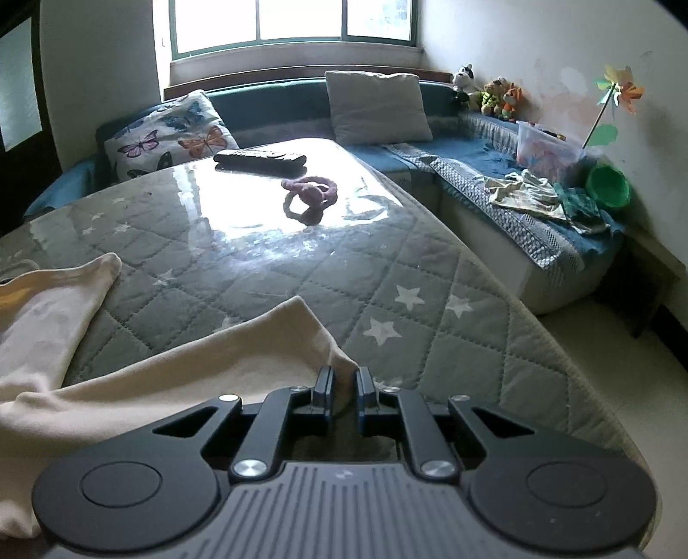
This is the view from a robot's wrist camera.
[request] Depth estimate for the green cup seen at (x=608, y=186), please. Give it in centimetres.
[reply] Approximately 109.9 centimetres.
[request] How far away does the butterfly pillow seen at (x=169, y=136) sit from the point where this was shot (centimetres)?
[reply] I'd estimate 123.1 centimetres.
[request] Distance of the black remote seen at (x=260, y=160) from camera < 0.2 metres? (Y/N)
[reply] N
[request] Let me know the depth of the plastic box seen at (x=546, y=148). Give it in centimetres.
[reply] Roughly 123.2 centimetres.
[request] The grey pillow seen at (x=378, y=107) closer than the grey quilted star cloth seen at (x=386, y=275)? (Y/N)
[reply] N
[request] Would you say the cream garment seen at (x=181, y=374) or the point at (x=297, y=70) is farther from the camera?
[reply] The point at (x=297, y=70) is further.
